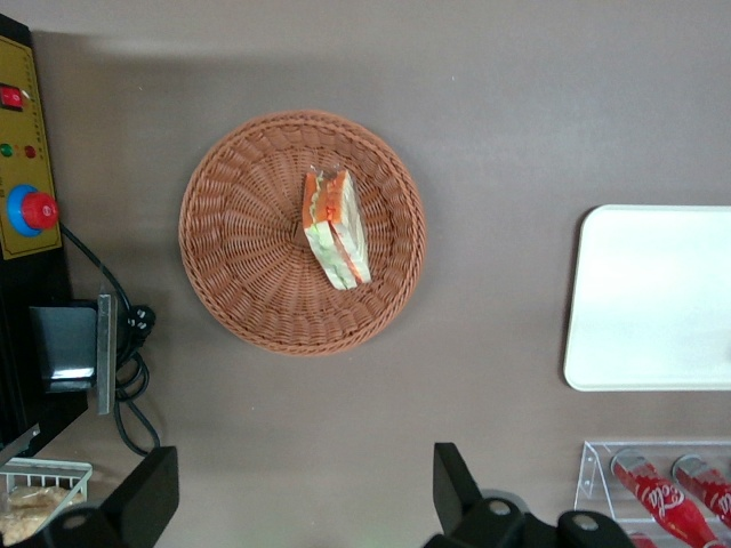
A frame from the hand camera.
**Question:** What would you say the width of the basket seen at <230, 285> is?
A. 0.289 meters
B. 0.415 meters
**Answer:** A

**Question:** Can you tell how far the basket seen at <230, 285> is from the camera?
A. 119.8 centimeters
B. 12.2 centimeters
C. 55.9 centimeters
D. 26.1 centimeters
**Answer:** C

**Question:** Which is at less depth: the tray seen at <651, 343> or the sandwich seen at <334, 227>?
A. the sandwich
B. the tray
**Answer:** A

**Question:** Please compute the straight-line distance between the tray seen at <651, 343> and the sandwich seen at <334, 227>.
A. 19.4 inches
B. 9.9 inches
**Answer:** A

